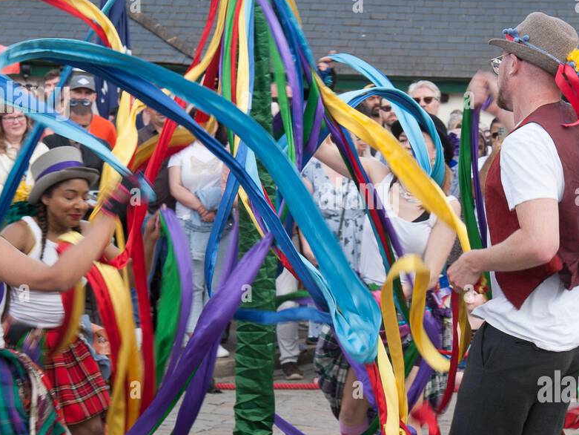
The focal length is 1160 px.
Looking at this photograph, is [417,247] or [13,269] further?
[417,247]

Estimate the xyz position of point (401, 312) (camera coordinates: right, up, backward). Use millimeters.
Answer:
(473, -400, -4862)

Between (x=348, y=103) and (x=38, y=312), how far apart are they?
1.48 m

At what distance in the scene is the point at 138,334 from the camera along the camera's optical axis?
277 inches

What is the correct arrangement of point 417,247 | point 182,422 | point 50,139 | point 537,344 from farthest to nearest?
point 50,139 > point 417,247 > point 182,422 > point 537,344

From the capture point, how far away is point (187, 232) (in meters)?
8.21

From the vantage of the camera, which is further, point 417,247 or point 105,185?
point 417,247

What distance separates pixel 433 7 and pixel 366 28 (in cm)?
126

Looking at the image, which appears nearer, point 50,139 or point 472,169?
point 472,169

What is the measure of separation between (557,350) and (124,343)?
5.27 ft

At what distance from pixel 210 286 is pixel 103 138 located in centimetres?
339

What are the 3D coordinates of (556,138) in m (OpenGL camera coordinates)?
(0.83, 0.25, -3.55)

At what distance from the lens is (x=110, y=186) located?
397 cm

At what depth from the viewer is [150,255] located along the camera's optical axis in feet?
24.9

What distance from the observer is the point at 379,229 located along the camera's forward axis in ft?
15.8

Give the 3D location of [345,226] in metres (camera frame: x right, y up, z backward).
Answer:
(0.40, -0.07, -8.12)

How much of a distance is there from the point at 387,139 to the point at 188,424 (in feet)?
4.13

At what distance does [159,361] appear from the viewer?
4.37 m

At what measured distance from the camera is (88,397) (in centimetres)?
465

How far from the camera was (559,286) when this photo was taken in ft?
11.9

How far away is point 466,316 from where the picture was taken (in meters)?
4.35

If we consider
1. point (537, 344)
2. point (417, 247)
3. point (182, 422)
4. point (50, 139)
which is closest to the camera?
point (537, 344)

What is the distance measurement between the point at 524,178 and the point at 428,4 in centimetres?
1496
